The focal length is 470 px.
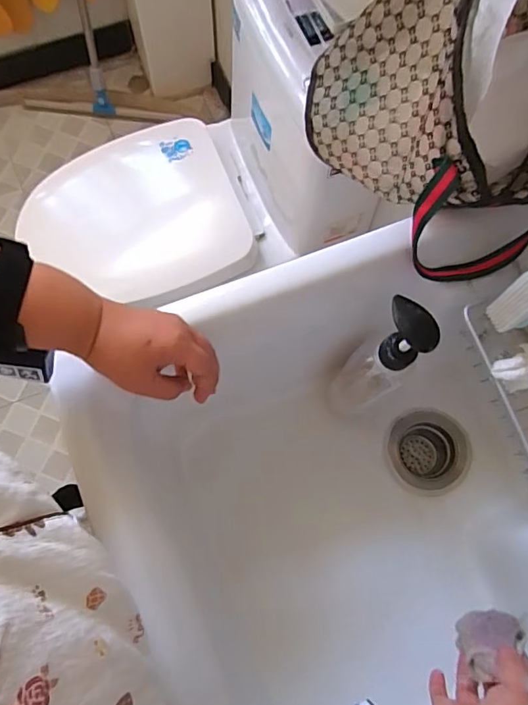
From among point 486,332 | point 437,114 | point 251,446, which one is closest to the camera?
point 437,114

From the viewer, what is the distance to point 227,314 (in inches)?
18.56

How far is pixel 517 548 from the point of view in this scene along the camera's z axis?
486 millimetres

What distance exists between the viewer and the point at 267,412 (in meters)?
0.642

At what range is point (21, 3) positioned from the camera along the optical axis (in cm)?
137.3

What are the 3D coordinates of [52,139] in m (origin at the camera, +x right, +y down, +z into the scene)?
(-0.643, -0.627, 1.568)

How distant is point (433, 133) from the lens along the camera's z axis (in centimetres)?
42.2

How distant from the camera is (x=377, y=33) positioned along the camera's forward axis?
500 millimetres

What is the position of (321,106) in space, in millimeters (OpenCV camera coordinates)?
(66, -263, 565)

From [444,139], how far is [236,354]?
0.917 ft

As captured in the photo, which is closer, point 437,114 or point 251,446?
point 437,114

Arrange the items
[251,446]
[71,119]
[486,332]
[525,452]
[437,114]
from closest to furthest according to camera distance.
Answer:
[437,114], [525,452], [486,332], [251,446], [71,119]

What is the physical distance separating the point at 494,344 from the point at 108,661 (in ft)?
1.515

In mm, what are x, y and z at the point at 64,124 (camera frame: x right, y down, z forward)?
(-613, -683, 1596)

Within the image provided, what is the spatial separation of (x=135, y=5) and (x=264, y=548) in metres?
1.667

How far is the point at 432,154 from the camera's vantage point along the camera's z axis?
1.412 feet

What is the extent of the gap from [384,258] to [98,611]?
0.397 m

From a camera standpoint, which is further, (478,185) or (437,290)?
(437,290)

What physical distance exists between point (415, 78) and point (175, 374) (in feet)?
1.162

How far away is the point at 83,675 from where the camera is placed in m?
0.213

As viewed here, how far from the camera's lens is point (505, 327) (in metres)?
0.459

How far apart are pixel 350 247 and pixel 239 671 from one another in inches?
19.45
